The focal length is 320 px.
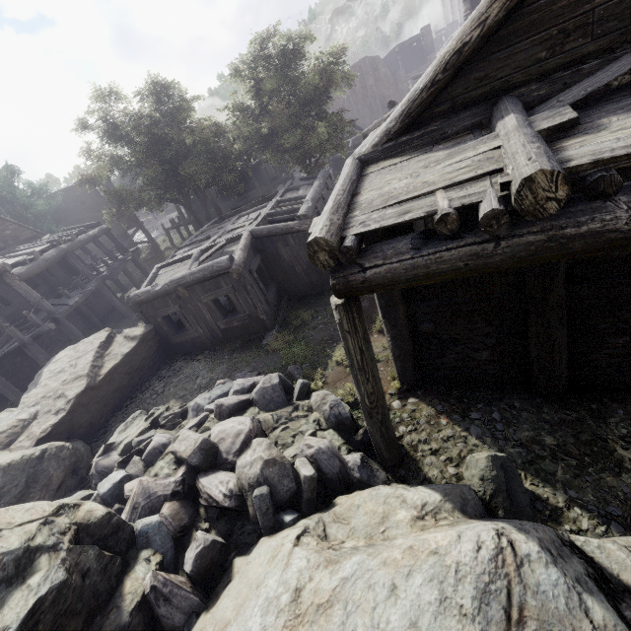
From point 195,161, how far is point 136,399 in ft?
60.8

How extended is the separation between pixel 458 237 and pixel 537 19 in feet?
9.37

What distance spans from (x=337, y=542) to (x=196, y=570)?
2.07 m

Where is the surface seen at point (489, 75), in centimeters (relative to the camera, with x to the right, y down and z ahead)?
(227, -313, 411)

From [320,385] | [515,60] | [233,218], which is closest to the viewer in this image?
[515,60]

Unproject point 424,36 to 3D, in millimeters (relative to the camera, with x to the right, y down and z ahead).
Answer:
(18097, -46265, 52406)

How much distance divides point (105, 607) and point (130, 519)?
1568mm

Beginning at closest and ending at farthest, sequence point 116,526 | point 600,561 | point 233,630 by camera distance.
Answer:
point 600,561, point 233,630, point 116,526

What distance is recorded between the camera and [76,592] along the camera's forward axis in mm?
3900

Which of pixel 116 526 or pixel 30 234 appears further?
pixel 30 234

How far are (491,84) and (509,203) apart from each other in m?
1.60

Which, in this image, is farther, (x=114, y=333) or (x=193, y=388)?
(x=114, y=333)

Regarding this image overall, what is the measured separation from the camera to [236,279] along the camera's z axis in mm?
10688

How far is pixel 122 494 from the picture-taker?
656 centimetres

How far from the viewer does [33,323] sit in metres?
13.1

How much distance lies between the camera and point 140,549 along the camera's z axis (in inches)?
199

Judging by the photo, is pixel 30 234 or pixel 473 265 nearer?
pixel 473 265

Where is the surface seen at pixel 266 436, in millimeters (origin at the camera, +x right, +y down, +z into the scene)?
(-967, 2394, 6254)

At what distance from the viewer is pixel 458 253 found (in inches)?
127

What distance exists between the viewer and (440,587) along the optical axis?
2830 mm

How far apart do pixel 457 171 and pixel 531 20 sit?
2.01 metres

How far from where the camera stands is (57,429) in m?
8.58

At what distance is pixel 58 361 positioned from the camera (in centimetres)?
1148
